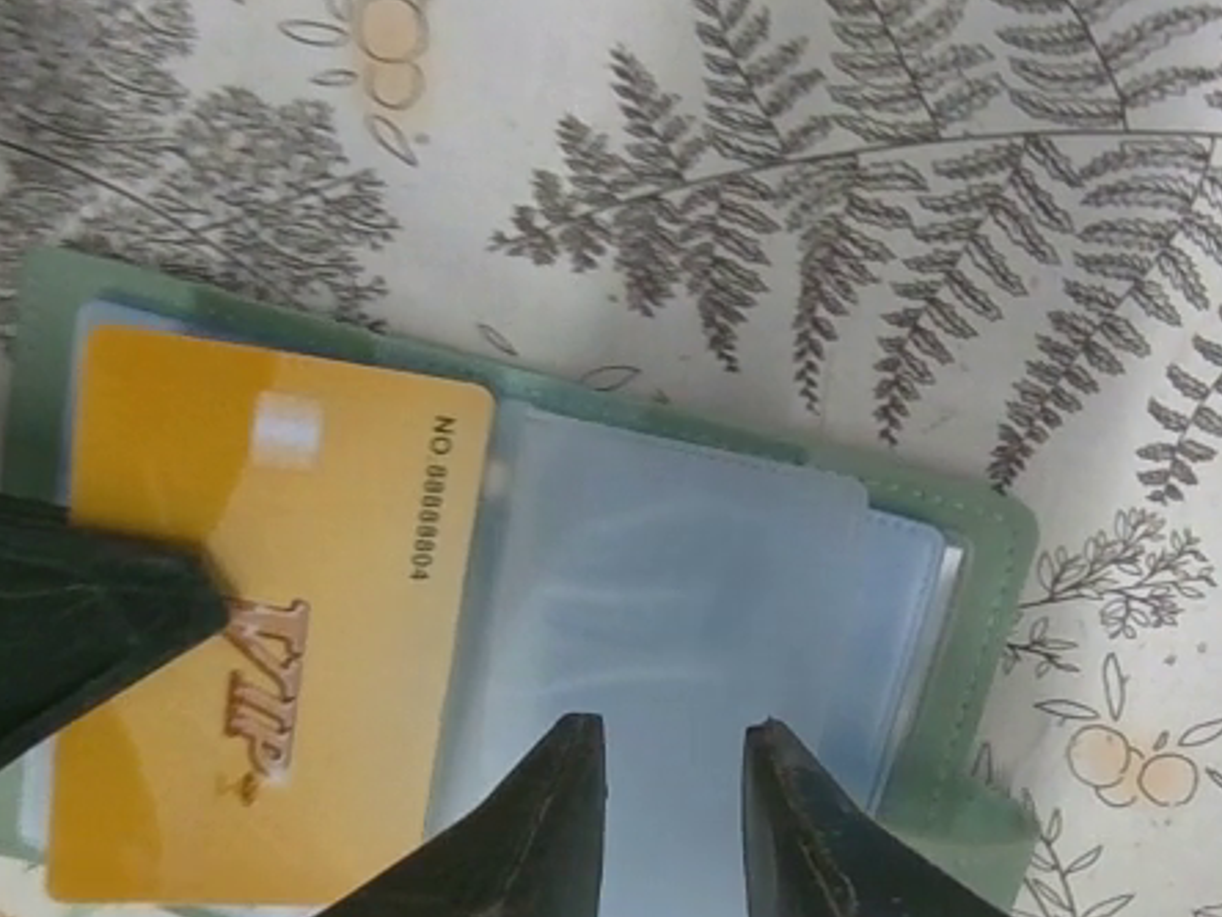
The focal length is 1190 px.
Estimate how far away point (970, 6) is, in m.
0.160
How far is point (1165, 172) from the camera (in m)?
0.160
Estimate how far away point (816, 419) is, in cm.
17.4
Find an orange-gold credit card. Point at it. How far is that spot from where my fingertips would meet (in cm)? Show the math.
Where the fingertips would meet: at (671, 750), depth ≈ 14.9 cm
Orange-gold credit card: at (240, 780), depth ≈ 17.5 cm
Ahead = object depth - fingertip depth = 17.5 - 14.9 = 2.6 cm
Right of the fingertips ≈ -6.3 cm
Down from the fingertips ≈ 0.8 cm
Distance = sqrt(ahead^2 + right^2 + down^2) = sqrt(2.6^2 + (-6.3)^2 + 0.8^2) = 6.9 cm
